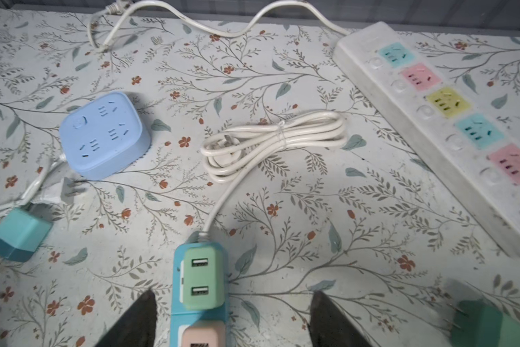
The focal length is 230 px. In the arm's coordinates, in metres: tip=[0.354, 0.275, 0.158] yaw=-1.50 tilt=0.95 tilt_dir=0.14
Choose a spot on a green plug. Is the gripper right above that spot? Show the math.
Green plug: at (203, 280)
Spot straight below the gripper: (244, 301)
Error right in the picture ≈ -0.027 m
Error up in the picture ≈ 0.013 m
Picture right, in the arm's axes = (cos(yaw), sin(yaw)) = (cos(-1.50), sin(-1.50)) = (0.071, -0.997)
Picture up, in the arm's axes = (-sin(yaw), cos(yaw)) = (0.997, 0.071)
Move = error right * picture right + error up * picture up = -0.027 * (0.071, -0.997) + 0.013 * (0.997, 0.071) = (0.011, 0.028) m
New position = tip + move = (0.354, 0.275) + (0.011, 0.028) = (0.365, 0.303) m
Length of the move = sqrt(0.011^2 + 0.028^2) = 0.030 m
Lined up (within 0.02 m)? 0.030 >= 0.02, so no
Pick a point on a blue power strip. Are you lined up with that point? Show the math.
Blue power strip: at (183, 317)
Spot straight below the gripper: (244, 301)
Error right in the picture ≈ -0.053 m
Error up in the picture ≈ -0.011 m
Picture right, in the arm's axes = (cos(yaw), sin(yaw)) = (cos(-1.50), sin(-1.50)) = (0.071, -0.997)
Picture up, in the arm's axes = (-sin(yaw), cos(yaw)) = (0.997, 0.071)
Move = error right * picture right + error up * picture up = -0.053 * (0.071, -0.997) + (-0.011) * (0.997, 0.071) = (-0.015, 0.052) m
New position = tip + move = (0.354, 0.275) + (-0.015, 0.052) = (0.339, 0.327) m
Length of the move = sqrt((-0.015)^2 + 0.052^2) = 0.054 m
Lined up (within 0.02 m)? 0.054 >= 0.02, so no
